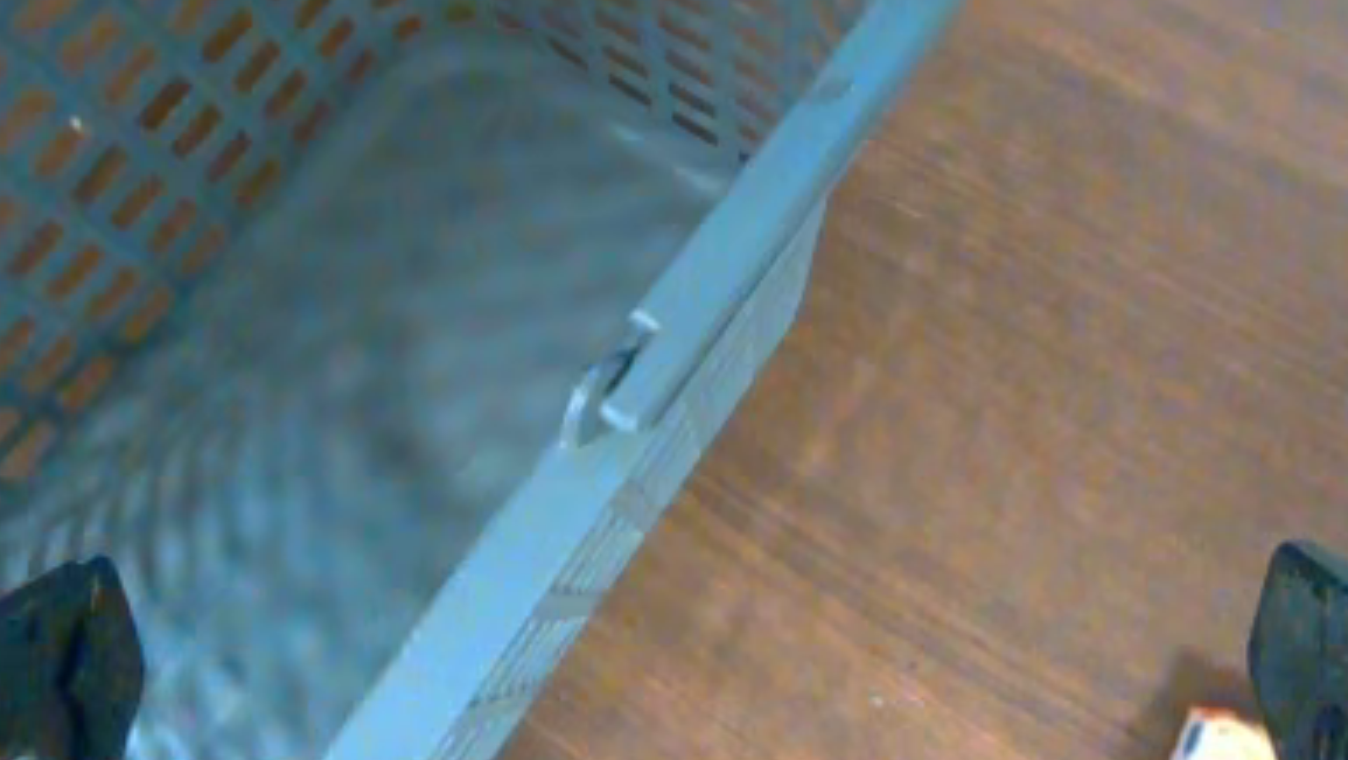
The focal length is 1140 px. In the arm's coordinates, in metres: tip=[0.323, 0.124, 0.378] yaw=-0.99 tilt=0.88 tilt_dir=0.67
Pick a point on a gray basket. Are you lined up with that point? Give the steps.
Gray basket: at (229, 110)
Spot straight below the gripper: (810, 697)
Error right in the image: about -0.232 m
Error up in the image: about 0.224 m
Image right, in the arm's axes = (cos(yaw), sin(yaw)) = (cos(-0.99), sin(-0.99)) = (0.549, -0.836)
Image up, in the arm's axes = (-sin(yaw), cos(yaw)) = (0.836, 0.549)
Move = error right * image right + error up * image up = -0.232 * (0.549, -0.836) + 0.224 * (0.836, 0.549) = (0.060, 0.317) m
New position = tip + move = (0.323, 0.124) + (0.060, 0.317) = (0.383, 0.441) m
Length of the move = sqrt(0.060^2 + 0.317^2) = 0.323 m
Lined up (within 0.02 m)? 0.323 >= 0.02, so no
